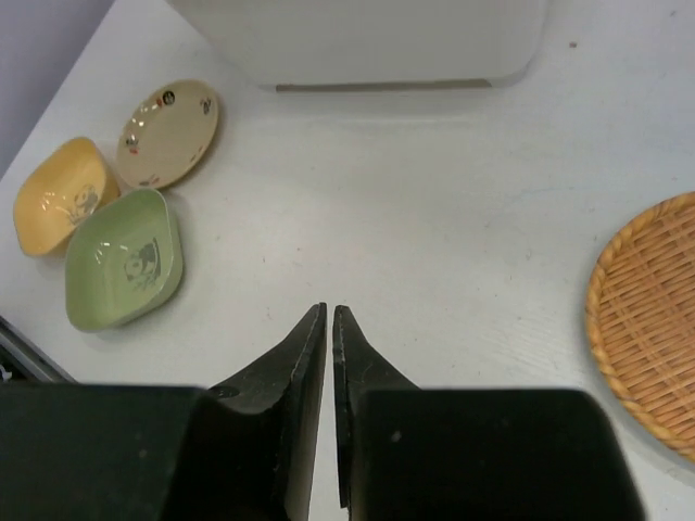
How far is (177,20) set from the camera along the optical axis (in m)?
0.602

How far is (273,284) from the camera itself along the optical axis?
0.397 m

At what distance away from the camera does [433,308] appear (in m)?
0.334

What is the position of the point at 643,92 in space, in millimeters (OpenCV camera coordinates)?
(230, -136, 327)

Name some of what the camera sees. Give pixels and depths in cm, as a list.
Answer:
- orange woven round plate [653, 327]: 26.6 cm
- tan dish [61, 193]: 55.4 cm
- pale green squarish dish [122, 259]: 48.1 cm
- beige plate [165, 130]: 52.5 cm
- countertop [436, 239]: 35.2 cm

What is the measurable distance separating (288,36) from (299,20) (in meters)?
0.027

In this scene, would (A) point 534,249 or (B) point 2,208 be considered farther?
(B) point 2,208

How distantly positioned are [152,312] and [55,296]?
164 mm

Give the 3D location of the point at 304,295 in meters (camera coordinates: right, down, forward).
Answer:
(-0.039, 0.026, 0.381)

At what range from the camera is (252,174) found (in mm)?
452

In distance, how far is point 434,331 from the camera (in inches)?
12.90

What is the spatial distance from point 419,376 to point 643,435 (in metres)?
0.144

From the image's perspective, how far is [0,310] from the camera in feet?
1.772

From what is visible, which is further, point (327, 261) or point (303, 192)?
point (303, 192)

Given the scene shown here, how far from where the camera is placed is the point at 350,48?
360 mm

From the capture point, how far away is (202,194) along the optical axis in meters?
0.470

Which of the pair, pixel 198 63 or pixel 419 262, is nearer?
pixel 419 262

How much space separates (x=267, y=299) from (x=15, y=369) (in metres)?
0.334
